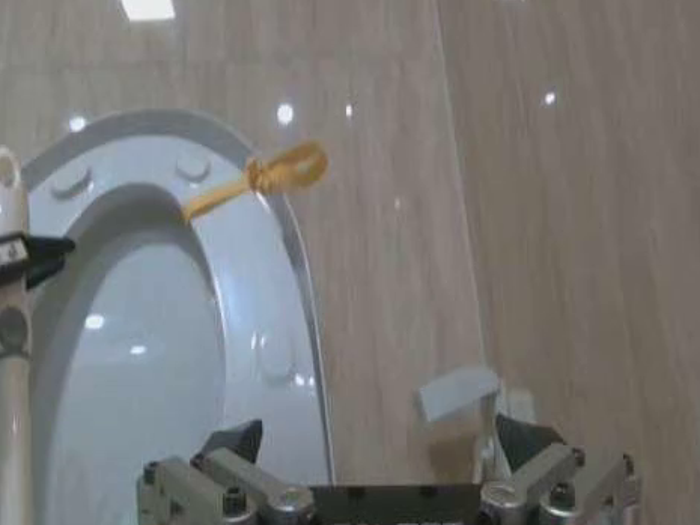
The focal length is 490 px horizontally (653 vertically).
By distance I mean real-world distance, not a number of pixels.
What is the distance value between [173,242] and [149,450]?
17.2 cm

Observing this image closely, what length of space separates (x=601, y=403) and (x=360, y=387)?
0.340 metres

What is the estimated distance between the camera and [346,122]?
0.784 metres

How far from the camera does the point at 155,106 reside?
75.7cm

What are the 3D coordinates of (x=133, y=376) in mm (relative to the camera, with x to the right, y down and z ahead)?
(-226, 90, 506)

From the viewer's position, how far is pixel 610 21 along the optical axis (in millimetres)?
375

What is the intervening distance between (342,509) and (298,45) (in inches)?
30.34

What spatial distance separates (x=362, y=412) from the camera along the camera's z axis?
65.3cm

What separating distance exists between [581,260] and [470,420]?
0.301 metres

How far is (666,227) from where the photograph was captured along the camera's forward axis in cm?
31.6

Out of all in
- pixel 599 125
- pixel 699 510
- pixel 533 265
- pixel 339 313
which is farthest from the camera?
pixel 339 313

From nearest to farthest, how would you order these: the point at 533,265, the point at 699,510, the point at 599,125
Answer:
the point at 699,510
the point at 599,125
the point at 533,265

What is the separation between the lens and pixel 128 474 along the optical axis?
1.550 feet

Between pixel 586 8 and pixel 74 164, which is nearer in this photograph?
pixel 586 8

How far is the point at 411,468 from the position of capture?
637 mm

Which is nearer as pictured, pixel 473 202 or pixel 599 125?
pixel 599 125

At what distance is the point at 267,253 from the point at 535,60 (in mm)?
311

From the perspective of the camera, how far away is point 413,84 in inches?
32.18

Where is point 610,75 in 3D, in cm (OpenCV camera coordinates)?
(20.4, -10.9, 37.6)

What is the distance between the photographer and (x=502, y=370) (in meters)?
0.598

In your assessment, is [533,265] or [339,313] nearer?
[533,265]

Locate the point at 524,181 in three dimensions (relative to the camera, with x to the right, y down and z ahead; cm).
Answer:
(19.3, -6.6, 53.3)

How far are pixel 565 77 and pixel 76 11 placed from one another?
0.746 m
